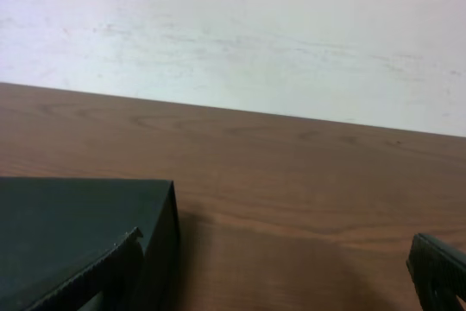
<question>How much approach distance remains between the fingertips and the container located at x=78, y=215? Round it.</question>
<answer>10 centimetres</answer>
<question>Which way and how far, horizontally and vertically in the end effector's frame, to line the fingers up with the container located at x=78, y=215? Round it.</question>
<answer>left: 15 centimetres; down: 6 centimetres</answer>
